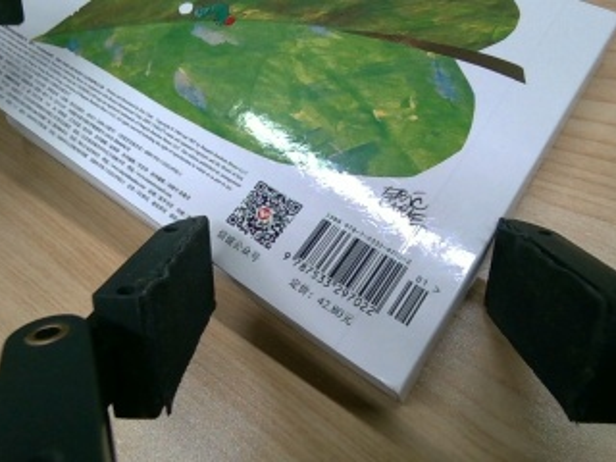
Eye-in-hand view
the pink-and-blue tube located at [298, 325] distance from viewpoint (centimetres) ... no pink-and-blue tube in this image
book (x, y) ... [332, 145]
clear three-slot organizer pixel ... not in frame
